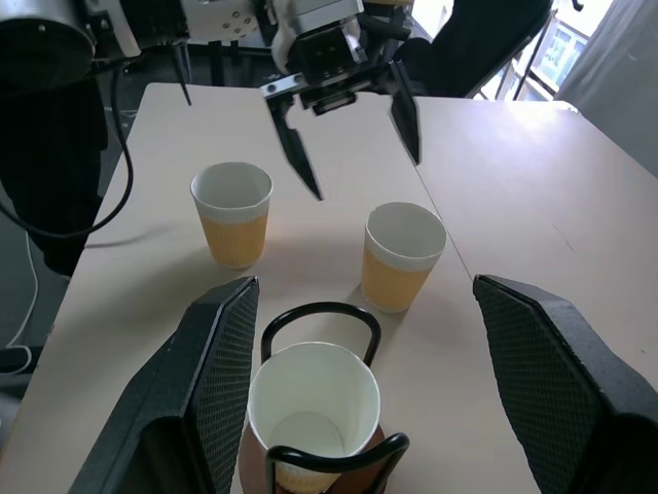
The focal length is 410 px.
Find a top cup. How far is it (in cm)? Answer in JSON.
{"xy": [231, 192], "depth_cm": 40.9}
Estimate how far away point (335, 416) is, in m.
0.295
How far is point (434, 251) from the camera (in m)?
0.359
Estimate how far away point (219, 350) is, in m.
0.071
